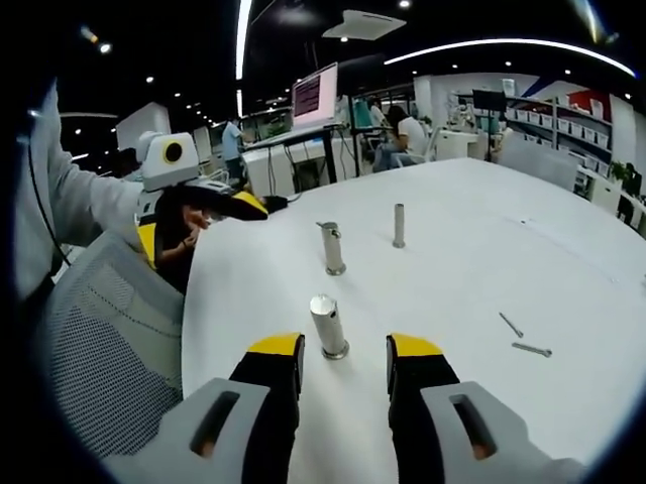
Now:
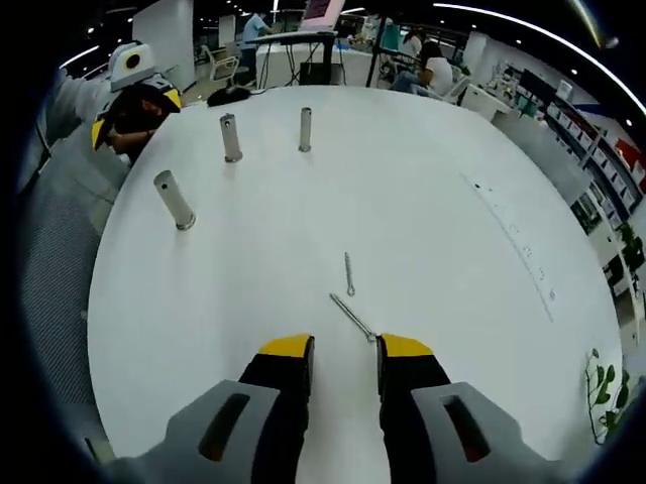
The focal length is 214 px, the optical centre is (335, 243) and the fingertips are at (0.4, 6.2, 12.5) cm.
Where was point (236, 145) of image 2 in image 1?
[338, 256]
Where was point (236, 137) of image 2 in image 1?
[337, 247]
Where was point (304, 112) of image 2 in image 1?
[397, 208]
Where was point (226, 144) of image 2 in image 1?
[328, 256]
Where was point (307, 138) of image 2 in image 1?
[401, 233]
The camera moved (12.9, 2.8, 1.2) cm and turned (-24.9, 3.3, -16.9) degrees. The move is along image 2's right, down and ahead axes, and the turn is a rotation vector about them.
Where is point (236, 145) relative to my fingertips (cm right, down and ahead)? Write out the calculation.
In image 1: (338, 256)
Lens distortion: too large to triangulate
Depth ≈ 23.2 cm
Right of the camera ≈ -12.7 cm
Down from the camera ≈ -12.6 cm
Offset = (right, down, depth) − fingertips = (-12.7, -12.6, 23.2) − (0.4, 6.2, 12.5) = (-13.1, -18.8, 10.7) cm
Would the fingertips close on that exact spot? no
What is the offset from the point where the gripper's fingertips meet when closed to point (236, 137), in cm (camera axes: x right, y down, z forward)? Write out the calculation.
In image 1: (337, 247)
Lens distortion: too large to triangulate
Depth ≈ 22.5 cm
Right of the camera ≈ -12.5 cm
Down from the camera ≈ -13.4 cm
Offset = (right, down, depth) − fingertips = (-12.5, -13.4, 22.5) − (0.4, 6.2, 12.5) = (-12.9, -19.6, 10.0) cm
Would the fingertips close on that exact spot? no
